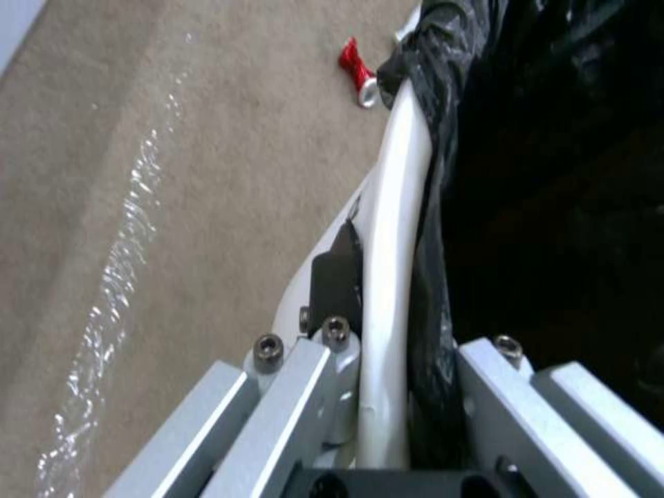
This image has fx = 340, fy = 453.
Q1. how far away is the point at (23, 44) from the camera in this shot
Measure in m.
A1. 0.50m

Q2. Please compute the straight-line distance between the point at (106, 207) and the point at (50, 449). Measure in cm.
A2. 24cm

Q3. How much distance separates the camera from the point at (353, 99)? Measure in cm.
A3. 76cm

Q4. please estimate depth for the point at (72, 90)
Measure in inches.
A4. 20in

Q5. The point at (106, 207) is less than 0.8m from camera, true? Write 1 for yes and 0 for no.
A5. 1

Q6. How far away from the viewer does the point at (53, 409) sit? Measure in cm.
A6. 39cm

